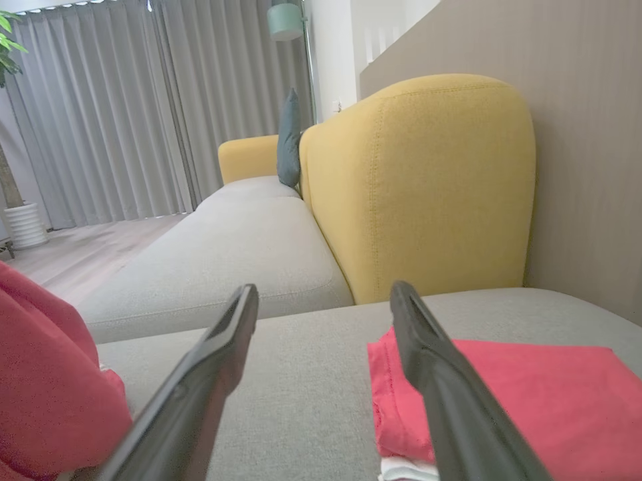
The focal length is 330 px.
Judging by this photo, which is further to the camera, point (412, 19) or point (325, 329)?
point (412, 19)

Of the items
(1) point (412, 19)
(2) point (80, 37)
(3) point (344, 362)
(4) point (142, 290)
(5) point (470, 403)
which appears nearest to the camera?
(5) point (470, 403)

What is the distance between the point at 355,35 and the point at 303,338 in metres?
1.717

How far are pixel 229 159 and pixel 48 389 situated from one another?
9.294 feet

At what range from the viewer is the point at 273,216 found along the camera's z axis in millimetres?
1155

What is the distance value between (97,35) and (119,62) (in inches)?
11.19

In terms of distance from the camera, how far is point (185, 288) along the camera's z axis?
25.04 inches

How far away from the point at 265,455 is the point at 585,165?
56.9 centimetres

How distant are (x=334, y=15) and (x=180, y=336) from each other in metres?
2.221

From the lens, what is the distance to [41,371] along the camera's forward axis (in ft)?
0.607

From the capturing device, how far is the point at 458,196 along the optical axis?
20.87 inches

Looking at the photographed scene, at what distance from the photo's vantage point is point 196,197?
3699 millimetres

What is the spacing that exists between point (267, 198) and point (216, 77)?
2.478m

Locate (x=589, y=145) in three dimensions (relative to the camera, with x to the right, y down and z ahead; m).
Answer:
(0.387, -0.136, 0.476)

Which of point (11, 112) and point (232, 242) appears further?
point (11, 112)

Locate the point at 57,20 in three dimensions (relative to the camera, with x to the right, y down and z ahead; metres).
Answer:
(-2.471, -2.074, 3.117)

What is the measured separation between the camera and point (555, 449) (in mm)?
182

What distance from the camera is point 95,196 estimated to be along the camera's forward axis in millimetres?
3553

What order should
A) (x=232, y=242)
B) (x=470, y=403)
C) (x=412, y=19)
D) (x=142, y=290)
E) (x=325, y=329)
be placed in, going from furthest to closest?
(x=412, y=19) > (x=232, y=242) > (x=142, y=290) > (x=325, y=329) > (x=470, y=403)

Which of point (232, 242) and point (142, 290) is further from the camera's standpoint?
point (232, 242)

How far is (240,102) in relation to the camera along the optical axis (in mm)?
3534

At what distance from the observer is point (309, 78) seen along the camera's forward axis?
3538 mm

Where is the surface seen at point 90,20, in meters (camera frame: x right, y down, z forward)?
(-2.171, -2.079, 3.157)
